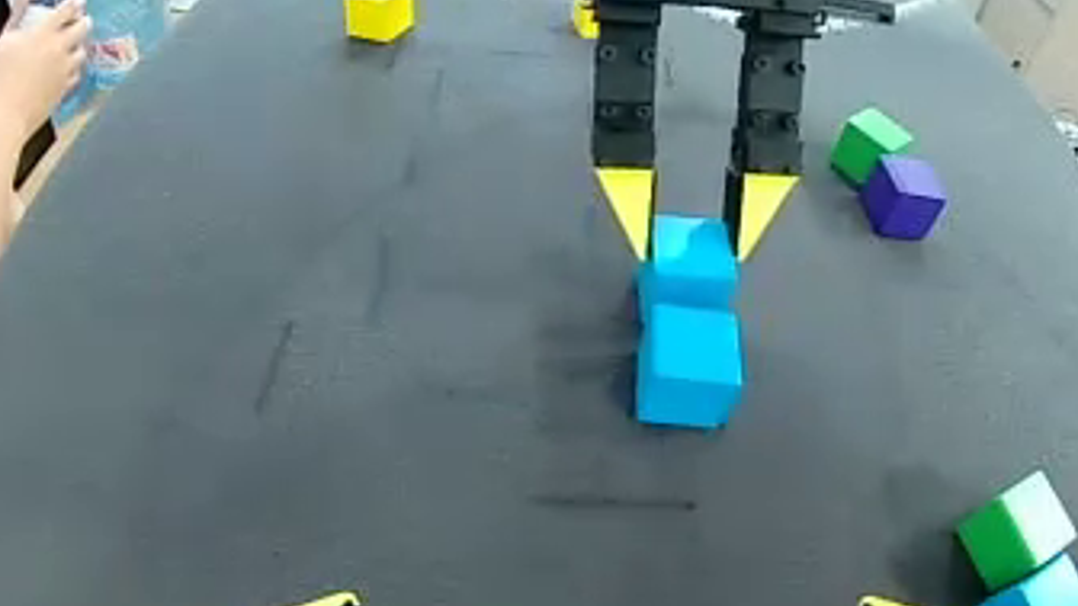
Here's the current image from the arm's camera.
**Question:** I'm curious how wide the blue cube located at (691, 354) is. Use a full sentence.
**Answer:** To grasp the blue cube located at (691, 354), the gripper must open about 1.4 inches.

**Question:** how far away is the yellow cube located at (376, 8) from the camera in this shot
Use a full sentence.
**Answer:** Looking through the camera, the yellow cube located at (376, 8) is about 13.5 inches away.

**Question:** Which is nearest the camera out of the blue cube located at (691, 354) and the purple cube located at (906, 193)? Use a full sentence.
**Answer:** Of the blue cube located at (691, 354) and the purple cube located at (906, 193), the lower depth value goes to the blue cube.

